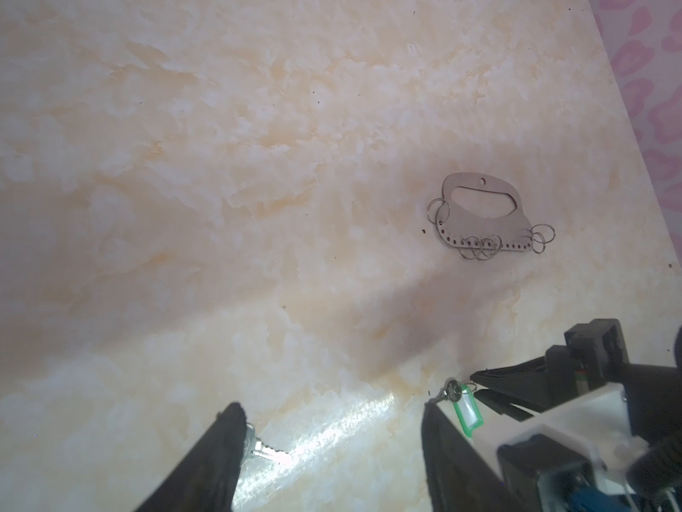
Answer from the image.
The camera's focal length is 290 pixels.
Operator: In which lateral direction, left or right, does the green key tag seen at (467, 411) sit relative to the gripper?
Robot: right
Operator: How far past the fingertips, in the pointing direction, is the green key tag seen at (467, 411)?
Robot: 0.119 meters
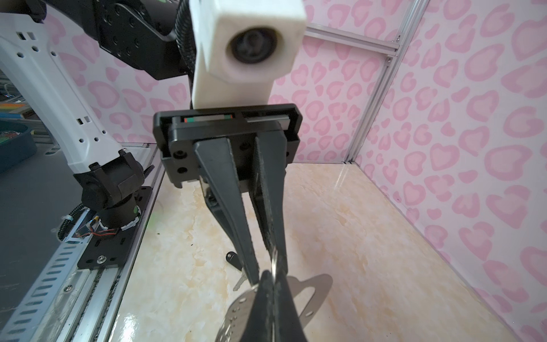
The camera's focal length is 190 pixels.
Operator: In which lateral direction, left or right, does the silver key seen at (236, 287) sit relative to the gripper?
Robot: left
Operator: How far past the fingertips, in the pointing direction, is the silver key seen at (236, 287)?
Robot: 0.163 meters
